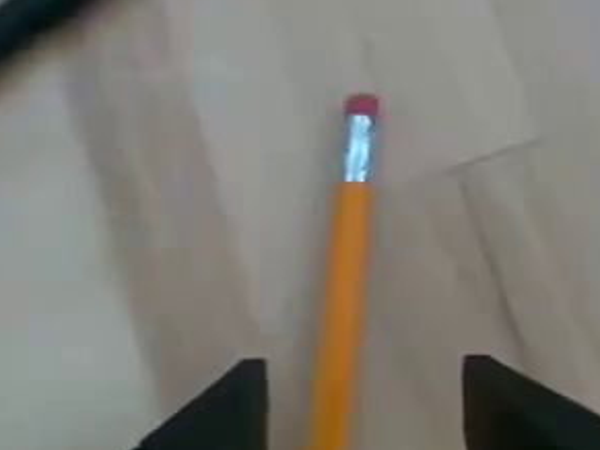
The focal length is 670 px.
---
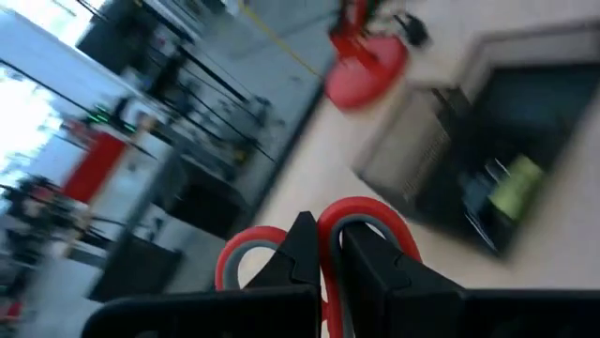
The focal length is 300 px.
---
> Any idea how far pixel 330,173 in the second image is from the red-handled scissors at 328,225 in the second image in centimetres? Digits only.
36.3
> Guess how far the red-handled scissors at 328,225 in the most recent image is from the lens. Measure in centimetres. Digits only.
9.5
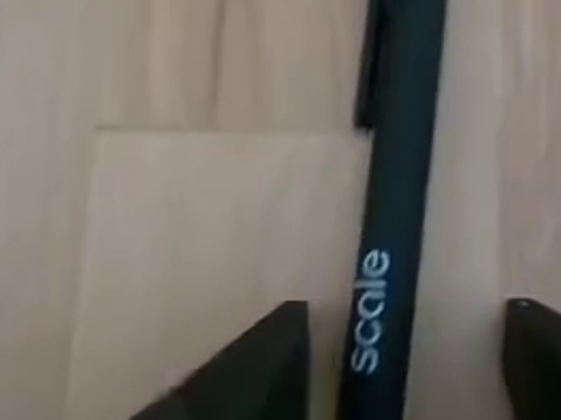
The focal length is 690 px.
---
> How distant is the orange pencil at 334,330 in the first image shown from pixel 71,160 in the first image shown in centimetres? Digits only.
6.5
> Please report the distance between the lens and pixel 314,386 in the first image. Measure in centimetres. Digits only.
13.2
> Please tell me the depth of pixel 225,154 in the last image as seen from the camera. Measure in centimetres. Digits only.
9.2
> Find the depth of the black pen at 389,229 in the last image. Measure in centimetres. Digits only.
8.5
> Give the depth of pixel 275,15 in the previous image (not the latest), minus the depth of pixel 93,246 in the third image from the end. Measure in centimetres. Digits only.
416.6
